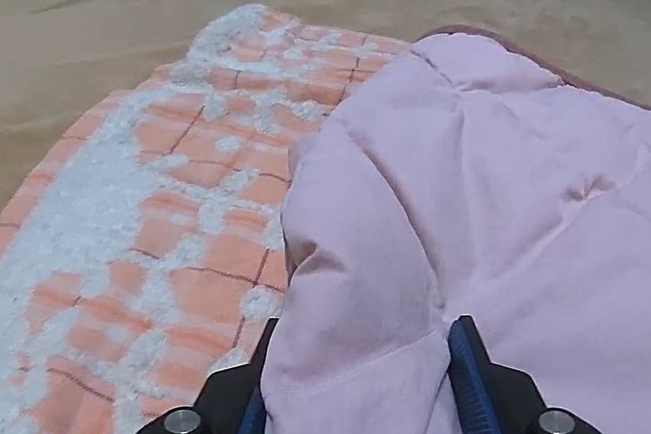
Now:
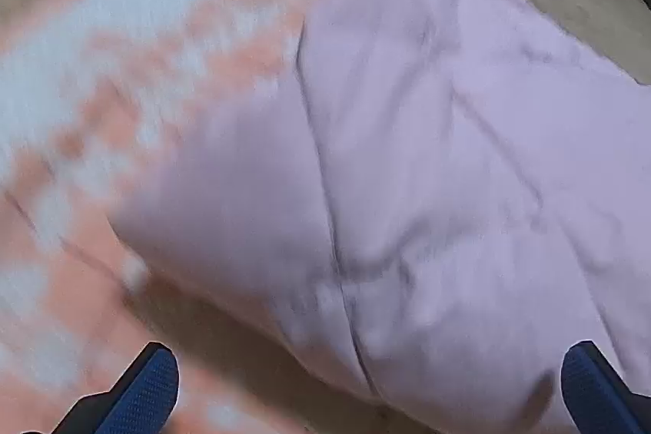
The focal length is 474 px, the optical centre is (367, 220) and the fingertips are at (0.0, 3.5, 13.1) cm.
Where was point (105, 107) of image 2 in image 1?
[70, 397]
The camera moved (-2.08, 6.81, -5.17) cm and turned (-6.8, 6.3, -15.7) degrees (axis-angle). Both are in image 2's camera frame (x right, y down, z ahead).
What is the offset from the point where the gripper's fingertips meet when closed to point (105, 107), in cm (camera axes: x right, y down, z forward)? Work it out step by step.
In image 1: (70, 397)
Lens distortion: too large to triangulate
Depth ≈ 18.7 cm
Right of the camera ≈ -11.9 cm
Down from the camera ≈ -5.1 cm
From the fingertips = (right, down, depth) − fingertips = (-11.9, -5.1, 18.7) − (0.0, 3.5, 13.1) = (-11.9, -8.6, 5.6) cm
Between the fingers? no
